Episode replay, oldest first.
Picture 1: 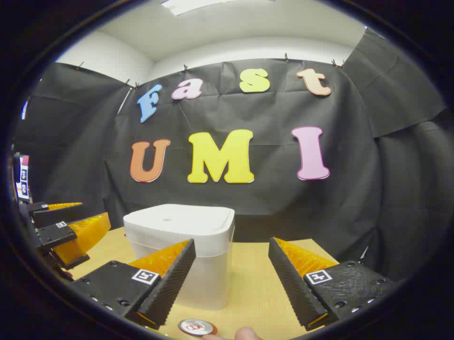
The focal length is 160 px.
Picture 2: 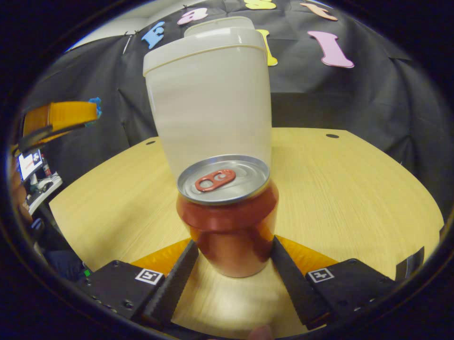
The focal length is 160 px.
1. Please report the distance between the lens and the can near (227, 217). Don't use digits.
Seventy-six millimetres.
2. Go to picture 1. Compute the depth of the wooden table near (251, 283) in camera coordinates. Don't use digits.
Three hundred forty-six millimetres.
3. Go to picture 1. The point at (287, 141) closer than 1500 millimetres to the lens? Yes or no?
Yes.
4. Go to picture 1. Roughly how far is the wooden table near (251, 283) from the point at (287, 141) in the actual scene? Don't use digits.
Six hundred ninety-seven millimetres.
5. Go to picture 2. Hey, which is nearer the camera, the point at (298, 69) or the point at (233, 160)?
The point at (233, 160).
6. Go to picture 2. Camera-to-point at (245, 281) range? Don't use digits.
One hundred seven millimetres.
